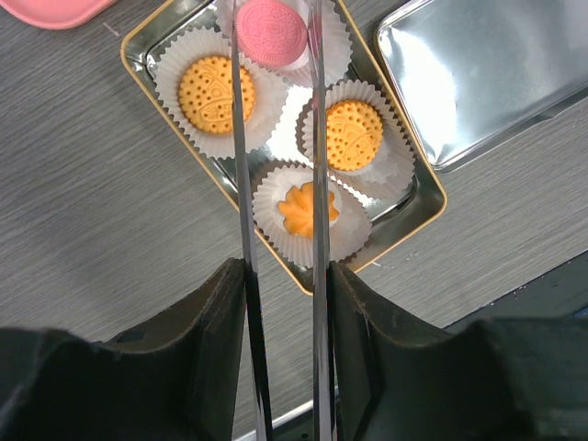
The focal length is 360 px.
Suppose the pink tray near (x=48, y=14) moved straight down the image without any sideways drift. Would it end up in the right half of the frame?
no
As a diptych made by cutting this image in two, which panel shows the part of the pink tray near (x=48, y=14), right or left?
left
